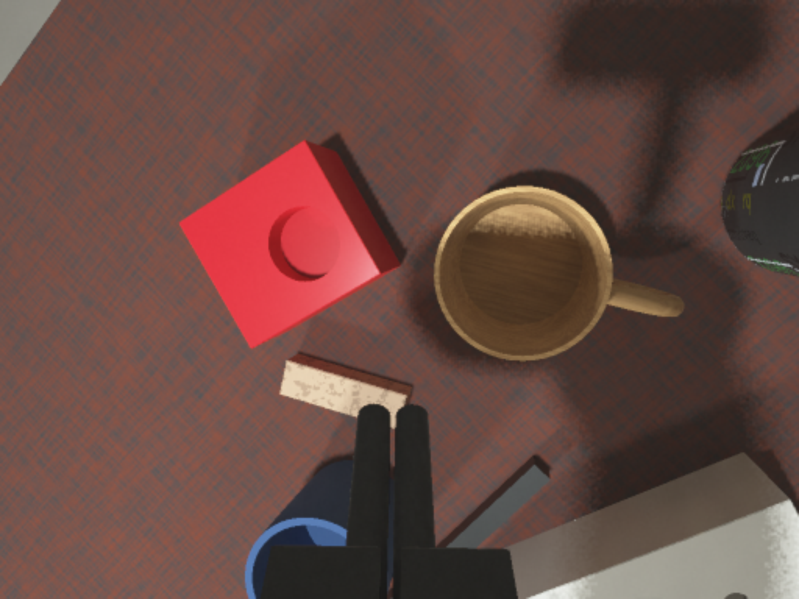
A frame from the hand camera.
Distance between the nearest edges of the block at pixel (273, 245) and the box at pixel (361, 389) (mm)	15 millimeters
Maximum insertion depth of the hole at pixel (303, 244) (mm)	17 millimeters
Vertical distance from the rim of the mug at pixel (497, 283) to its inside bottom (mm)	64 millimeters
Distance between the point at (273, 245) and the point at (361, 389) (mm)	94 millimeters
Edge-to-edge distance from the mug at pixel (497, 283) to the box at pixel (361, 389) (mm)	57 millimeters
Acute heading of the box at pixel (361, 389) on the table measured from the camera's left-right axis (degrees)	14 deg
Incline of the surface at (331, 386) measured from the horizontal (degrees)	0 deg
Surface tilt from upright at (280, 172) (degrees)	90 deg
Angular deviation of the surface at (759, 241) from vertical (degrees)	0 deg
